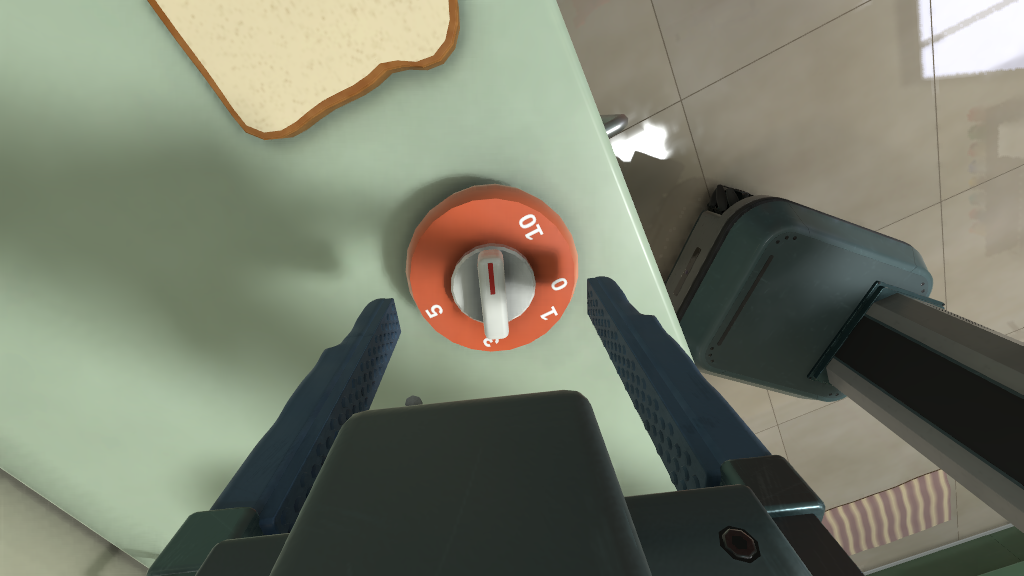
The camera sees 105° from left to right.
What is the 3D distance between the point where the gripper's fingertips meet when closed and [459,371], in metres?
0.093

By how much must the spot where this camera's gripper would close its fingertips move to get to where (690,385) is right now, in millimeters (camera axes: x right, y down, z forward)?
(52, 16, -72)

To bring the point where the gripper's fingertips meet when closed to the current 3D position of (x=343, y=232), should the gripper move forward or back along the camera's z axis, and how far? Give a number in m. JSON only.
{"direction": "forward", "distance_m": 0.040}

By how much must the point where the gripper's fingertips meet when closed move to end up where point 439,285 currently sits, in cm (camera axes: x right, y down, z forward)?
(-2.7, -0.9, 2.2)

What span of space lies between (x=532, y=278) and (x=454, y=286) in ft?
0.120

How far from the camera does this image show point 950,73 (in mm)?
992

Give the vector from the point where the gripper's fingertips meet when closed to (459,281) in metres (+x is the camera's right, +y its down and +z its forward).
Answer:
(-0.016, -0.010, 0.013)

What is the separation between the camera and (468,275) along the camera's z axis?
0.592 ft

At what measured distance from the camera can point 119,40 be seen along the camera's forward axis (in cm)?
17.0

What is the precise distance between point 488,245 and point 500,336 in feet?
0.136

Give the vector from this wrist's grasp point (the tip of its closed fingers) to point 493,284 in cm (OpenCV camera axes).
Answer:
(0.0, -0.9, -0.3)

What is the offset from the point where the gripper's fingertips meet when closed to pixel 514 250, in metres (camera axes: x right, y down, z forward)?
(0.009, -0.025, 0.011)

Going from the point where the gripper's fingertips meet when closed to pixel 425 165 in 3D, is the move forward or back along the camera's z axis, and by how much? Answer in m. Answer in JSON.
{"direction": "forward", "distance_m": 0.028}

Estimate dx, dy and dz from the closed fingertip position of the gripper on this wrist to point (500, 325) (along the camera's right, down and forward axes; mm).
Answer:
(3, 9, 5)

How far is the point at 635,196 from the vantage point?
107.4 centimetres

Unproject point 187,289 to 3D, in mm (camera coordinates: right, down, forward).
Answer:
(-179, 1, 216)

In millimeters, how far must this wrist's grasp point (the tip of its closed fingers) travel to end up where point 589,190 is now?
85

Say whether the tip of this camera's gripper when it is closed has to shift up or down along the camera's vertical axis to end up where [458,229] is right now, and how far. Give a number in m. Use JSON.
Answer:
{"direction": "up", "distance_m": 0.034}

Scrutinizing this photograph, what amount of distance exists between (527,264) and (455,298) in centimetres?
3.7

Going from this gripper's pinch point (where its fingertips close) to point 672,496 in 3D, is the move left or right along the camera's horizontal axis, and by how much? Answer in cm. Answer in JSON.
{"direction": "right", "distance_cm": 3.2}
